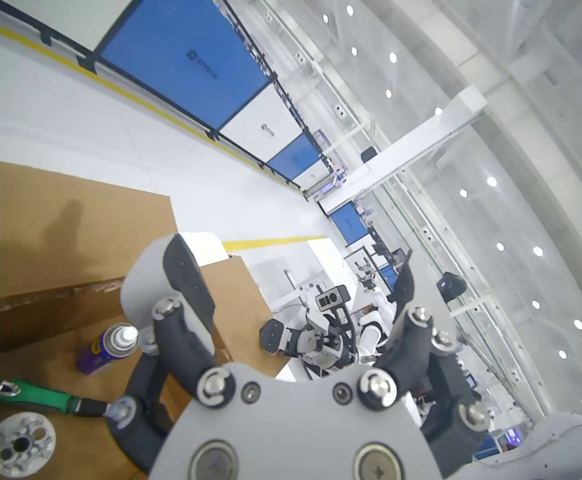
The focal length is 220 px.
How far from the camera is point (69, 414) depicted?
0.760ft

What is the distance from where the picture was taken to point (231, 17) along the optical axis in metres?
1.710

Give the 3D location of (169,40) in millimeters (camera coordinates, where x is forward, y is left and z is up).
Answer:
(1625, 1029, 1601)

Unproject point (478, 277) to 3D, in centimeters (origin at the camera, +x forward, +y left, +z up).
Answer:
(546.9, -472.6, -99.6)

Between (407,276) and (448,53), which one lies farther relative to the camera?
(448,53)

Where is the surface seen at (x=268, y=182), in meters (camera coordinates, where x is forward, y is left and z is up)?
(3.912, 0.507, 1.030)

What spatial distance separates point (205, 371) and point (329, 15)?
7354mm

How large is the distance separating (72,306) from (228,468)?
1.026 feet

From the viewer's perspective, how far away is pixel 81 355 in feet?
0.877

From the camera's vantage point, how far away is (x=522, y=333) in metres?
5.003

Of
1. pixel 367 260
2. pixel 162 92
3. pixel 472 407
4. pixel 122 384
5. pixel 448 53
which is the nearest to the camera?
pixel 472 407

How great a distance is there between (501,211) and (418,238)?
6.777 feet

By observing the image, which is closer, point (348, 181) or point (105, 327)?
point (105, 327)

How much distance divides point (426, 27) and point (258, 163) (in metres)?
3.991

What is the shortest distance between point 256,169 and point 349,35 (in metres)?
4.523

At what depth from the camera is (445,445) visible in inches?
2.12

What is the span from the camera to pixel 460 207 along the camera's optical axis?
5581 mm

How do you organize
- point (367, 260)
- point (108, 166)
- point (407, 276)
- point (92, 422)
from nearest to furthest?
point (407, 276), point (92, 422), point (108, 166), point (367, 260)

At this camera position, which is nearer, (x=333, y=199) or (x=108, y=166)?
(x=108, y=166)

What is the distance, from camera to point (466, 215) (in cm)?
555.5

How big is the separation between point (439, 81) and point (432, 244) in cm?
406.9

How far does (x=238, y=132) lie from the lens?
2.934 metres

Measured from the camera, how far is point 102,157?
4.020ft
